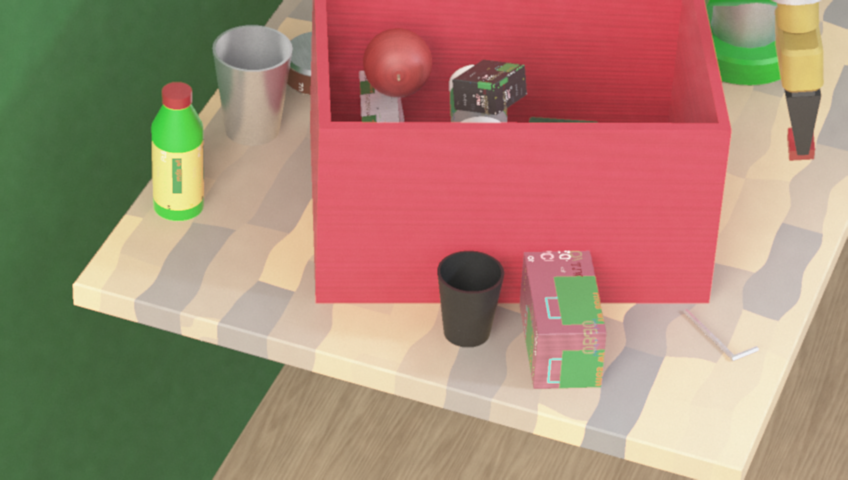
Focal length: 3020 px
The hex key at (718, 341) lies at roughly 301 cm from the camera.
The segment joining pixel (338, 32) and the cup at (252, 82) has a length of 11 cm.
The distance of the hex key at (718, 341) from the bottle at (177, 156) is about 58 cm.
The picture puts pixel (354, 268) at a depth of 301 cm.
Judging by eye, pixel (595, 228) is 300 cm from the camera.
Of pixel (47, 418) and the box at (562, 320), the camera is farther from pixel (47, 418).
